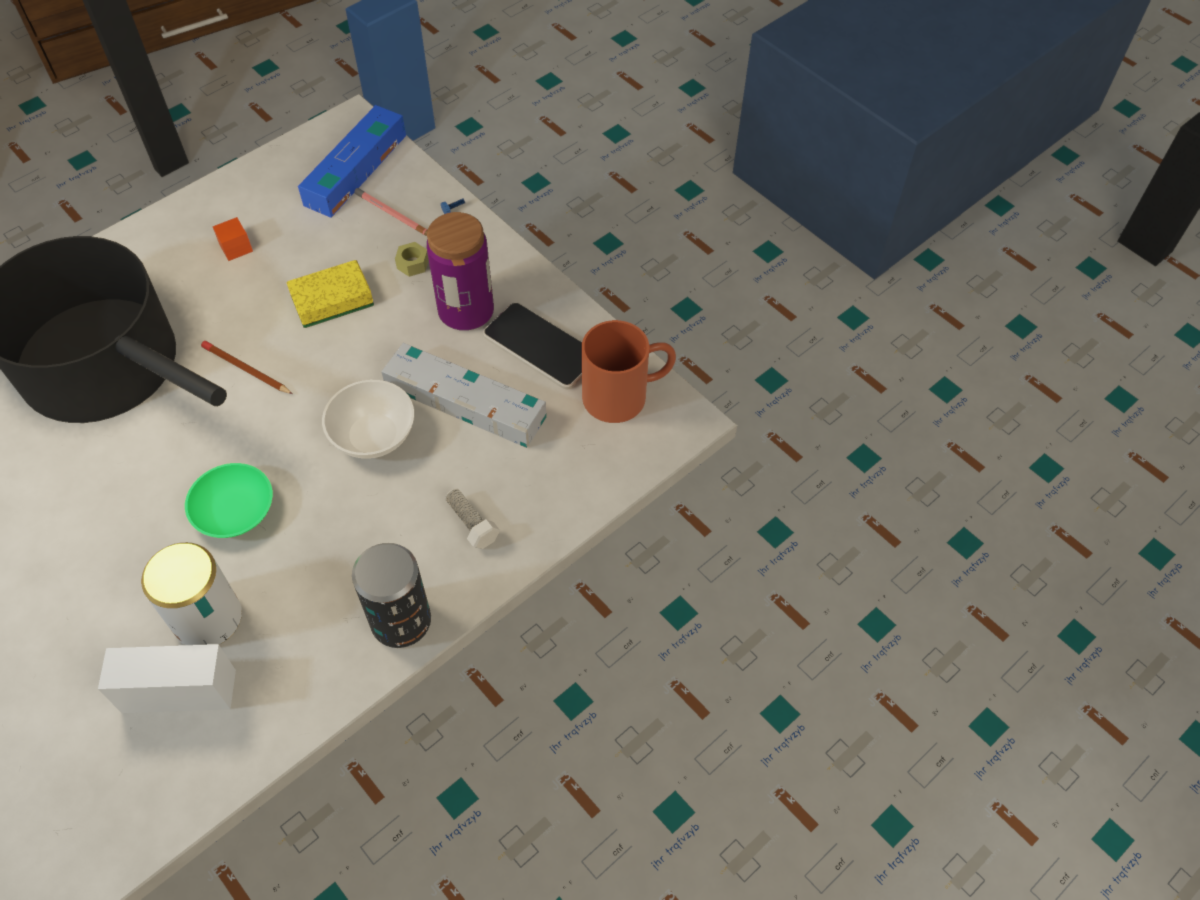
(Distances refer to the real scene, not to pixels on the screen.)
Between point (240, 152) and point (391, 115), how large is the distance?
1126 millimetres

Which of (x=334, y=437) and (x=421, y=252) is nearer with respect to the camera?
(x=334, y=437)

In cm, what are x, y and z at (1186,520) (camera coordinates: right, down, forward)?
(107.4, 12.9, 209.7)

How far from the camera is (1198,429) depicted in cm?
220.7

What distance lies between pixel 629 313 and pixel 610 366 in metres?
0.956

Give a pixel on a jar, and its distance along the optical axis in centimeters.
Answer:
[460,270], 135.9 centimeters

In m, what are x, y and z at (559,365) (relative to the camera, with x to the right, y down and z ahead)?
(-0.050, -0.105, 1.422)

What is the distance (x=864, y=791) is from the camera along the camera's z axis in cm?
182.2

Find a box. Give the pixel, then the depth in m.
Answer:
(352,161), 1.570 m

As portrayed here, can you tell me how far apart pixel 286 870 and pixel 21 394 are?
834 mm

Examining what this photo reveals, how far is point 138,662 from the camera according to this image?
114.1cm

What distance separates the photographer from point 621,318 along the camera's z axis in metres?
2.345

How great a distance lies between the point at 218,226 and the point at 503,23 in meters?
1.574

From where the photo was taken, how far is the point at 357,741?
6.101 ft

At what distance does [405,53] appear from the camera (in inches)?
95.67

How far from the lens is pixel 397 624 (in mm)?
1171

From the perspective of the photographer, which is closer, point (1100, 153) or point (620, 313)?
point (620, 313)

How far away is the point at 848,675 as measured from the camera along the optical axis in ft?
6.327

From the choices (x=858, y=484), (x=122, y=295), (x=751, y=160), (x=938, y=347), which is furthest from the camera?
(x=751, y=160)
